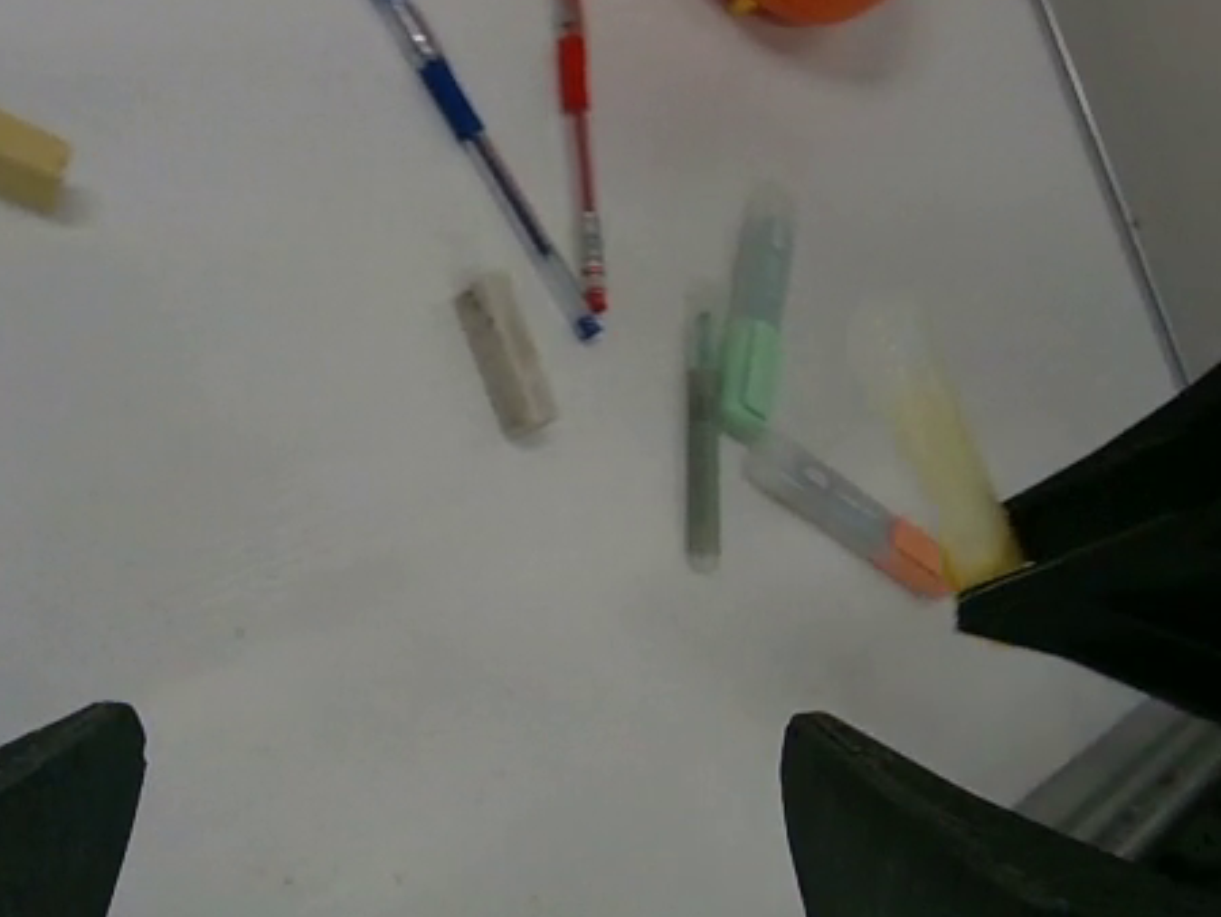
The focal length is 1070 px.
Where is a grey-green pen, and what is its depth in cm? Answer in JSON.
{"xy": [706, 332], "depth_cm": 42.6}
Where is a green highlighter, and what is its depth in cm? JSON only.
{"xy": [766, 237], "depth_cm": 44.9}
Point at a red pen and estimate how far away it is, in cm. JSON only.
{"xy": [573, 36], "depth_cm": 41.3}
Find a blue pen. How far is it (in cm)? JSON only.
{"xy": [392, 1], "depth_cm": 37.3}
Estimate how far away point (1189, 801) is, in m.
0.529
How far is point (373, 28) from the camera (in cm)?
37.3
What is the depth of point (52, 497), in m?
0.290
